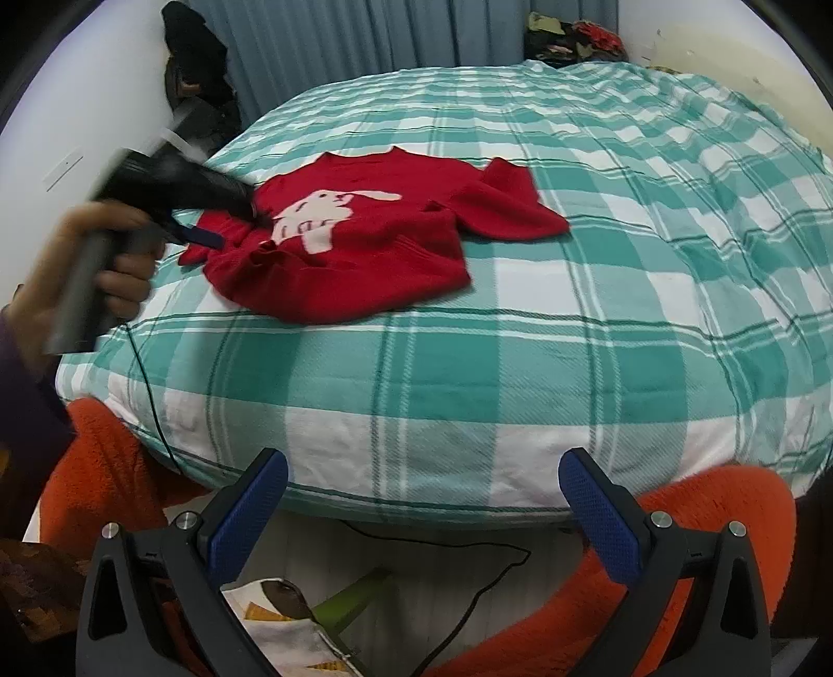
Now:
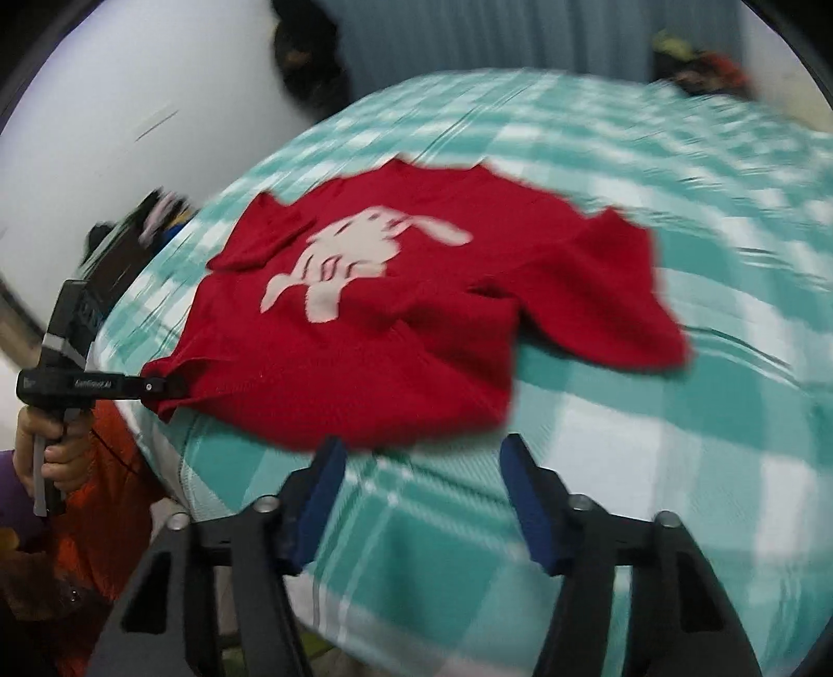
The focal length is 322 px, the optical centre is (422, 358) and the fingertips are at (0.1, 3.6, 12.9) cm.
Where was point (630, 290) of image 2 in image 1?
[523, 201]
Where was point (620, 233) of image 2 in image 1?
[510, 172]
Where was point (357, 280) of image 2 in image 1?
[339, 222]
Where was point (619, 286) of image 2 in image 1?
[516, 200]
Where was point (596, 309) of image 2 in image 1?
[503, 212]
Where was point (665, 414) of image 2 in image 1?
[564, 257]
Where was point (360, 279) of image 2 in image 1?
[341, 222]
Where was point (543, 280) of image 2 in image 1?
[464, 204]
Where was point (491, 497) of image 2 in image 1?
[475, 312]
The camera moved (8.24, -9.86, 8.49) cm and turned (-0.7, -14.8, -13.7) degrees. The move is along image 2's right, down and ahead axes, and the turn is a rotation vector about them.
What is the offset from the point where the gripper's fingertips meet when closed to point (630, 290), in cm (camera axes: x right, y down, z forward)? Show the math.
Match in image 1: (523, 201)
Lens distortion: too large to triangulate
Estimated depth ≈ 20.0 cm
Right of the camera ≈ 15.5 cm
Down from the camera ≈ -5.1 cm
From the fingertips = (right, down, depth) - fingertips = (15.5, -5.1, 20.0) - (0.1, 3.6, 12.9) = (15.4, -8.7, 7.1) cm
Is that point where the fingertips would close? no
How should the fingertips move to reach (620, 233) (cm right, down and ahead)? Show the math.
Match in image 1: (510, 172)
Lens distortion: too large to triangulate
Estimated depth ≈ 22.8 cm
Right of the camera ≈ 17.4 cm
Down from the camera ≈ -11.0 cm
From the fingertips = (right, down, depth) - fingertips = (17.4, -11.0, 22.8) - (0.1, 3.6, 12.9) = (17.3, -14.6, 9.9) cm
Is that point where the fingertips would close? no
